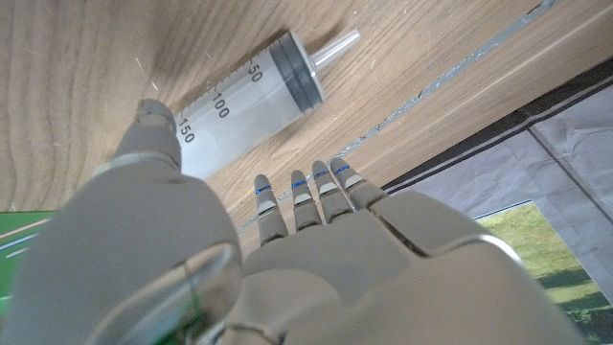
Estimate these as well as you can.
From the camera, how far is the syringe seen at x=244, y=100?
13.8 centimeters
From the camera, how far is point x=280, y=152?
27.3 centimeters
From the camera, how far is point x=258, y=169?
28.7 centimeters
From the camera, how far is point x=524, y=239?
36.5 centimeters
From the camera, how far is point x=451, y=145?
45.0 centimeters
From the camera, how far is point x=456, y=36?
20.5 centimeters
